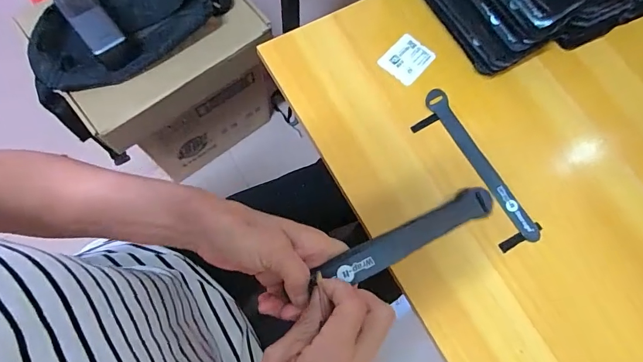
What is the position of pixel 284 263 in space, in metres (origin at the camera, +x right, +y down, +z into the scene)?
(-0.025, 0.057, 0.272)

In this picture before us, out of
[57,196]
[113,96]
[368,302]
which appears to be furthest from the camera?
[113,96]

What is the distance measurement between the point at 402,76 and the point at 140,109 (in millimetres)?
393

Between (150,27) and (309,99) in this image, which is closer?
(309,99)

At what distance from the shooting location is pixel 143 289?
0.316 m

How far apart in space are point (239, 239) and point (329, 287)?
0.227 feet

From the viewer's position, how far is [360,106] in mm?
467

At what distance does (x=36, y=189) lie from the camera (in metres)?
0.289

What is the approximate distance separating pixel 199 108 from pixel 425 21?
0.446 metres

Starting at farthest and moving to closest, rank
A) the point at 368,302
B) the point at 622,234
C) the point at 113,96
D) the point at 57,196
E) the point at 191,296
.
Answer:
the point at 113,96 → the point at 622,234 → the point at 191,296 → the point at 57,196 → the point at 368,302

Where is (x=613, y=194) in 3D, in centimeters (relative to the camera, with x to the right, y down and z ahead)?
(34.7, 1.6, 46.8)

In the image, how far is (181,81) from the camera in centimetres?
62.1

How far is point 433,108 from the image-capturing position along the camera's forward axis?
462 millimetres

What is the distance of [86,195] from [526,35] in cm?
43.7

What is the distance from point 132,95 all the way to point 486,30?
1.672ft

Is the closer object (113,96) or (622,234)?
(622,234)

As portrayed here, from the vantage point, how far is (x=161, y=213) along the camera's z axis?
283 mm

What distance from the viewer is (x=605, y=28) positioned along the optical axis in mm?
489

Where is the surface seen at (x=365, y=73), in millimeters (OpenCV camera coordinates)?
(53, -130, 476)

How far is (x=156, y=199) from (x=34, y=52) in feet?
1.580

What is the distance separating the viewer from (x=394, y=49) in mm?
487

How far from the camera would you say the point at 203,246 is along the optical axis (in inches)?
11.29

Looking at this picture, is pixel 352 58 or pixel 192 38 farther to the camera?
pixel 192 38
